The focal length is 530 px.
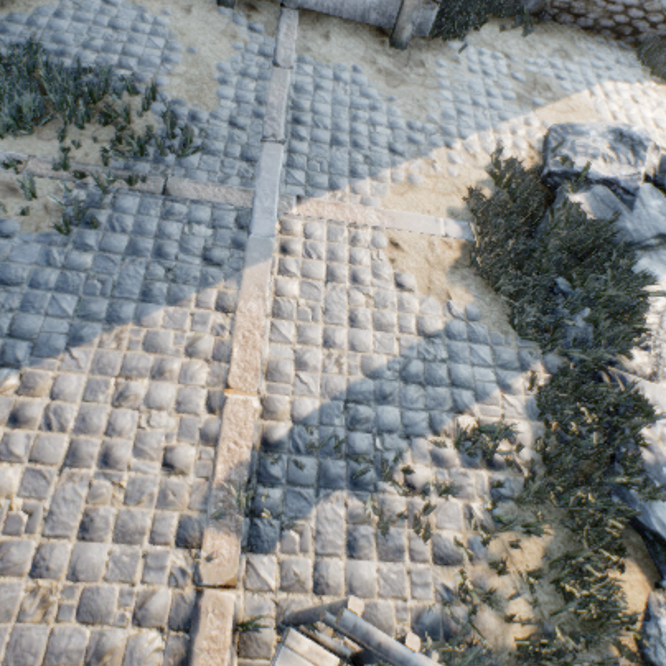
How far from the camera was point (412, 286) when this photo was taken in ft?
18.3

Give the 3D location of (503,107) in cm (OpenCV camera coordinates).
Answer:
(244, -324, 730)

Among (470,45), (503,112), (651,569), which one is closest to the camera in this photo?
(651,569)

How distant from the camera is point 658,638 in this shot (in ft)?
14.6

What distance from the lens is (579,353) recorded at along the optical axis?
5495mm

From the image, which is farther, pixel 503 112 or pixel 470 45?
pixel 470 45

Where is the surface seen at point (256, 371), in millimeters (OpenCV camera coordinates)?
(-688, 320, 4748)

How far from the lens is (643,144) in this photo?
254 inches

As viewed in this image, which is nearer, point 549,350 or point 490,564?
point 490,564

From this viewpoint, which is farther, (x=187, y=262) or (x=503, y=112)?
(x=503, y=112)

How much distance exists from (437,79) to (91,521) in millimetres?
6863

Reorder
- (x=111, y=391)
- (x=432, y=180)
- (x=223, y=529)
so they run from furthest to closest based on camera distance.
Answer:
(x=432, y=180)
(x=111, y=391)
(x=223, y=529)

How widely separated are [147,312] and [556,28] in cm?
837

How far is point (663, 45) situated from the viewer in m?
8.57

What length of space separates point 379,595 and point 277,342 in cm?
220

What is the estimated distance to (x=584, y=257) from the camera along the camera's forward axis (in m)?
5.95

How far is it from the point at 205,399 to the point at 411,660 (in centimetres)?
271

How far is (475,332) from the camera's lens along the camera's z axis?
5.49 metres

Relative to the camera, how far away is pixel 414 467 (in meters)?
4.74

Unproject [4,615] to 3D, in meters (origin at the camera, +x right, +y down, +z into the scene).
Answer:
(-2.20, 1.86, 3.71)

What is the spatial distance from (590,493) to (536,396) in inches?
37.3

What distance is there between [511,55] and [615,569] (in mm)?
7133

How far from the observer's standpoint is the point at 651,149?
6.49 m
